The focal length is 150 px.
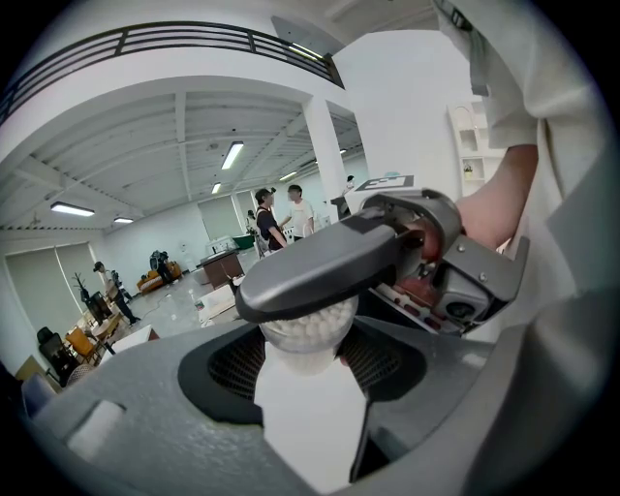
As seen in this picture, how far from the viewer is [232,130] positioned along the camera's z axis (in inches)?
78.32

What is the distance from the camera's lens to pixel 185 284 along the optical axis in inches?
146.79

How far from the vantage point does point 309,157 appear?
4529 mm

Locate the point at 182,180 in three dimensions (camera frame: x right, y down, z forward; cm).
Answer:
(-331.0, -173.3, 305.6)

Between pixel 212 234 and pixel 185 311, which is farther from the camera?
pixel 212 234

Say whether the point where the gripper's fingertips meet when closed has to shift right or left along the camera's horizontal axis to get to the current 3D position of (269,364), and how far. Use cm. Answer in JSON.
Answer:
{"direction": "left", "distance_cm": 11.8}

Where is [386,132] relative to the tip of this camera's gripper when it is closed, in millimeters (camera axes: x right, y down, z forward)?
(1224, -1794, 1648)

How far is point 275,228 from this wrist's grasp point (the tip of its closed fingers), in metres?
1.68

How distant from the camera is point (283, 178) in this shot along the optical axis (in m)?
5.15

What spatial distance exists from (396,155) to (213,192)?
5225 millimetres

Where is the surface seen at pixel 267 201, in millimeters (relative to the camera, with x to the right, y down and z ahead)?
(-501, -581, 1851)

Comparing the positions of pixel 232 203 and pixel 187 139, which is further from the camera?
pixel 232 203

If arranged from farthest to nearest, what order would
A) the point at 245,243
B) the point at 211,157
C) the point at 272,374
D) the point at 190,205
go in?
the point at 245,243
the point at 190,205
the point at 211,157
the point at 272,374

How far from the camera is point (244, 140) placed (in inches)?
101.72

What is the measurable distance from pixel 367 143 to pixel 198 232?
5.70 m

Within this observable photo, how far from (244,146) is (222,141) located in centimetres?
64.0

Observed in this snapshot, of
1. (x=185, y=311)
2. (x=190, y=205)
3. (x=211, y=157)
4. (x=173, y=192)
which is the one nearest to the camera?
(x=185, y=311)

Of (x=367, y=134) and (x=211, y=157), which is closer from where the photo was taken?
(x=367, y=134)

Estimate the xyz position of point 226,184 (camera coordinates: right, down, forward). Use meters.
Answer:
(-2.847, -2.167, 4.648)

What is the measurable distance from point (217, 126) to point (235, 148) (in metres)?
0.51

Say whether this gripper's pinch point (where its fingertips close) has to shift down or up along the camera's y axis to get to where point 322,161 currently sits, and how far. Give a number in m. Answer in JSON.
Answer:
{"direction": "up", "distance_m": 1.127}

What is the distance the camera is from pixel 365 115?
1833 mm

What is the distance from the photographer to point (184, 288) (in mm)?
3465

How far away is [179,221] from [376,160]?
237.31 inches

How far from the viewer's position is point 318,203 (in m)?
5.62

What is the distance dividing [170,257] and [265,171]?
4.68 m

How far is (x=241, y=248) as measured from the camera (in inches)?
225.44
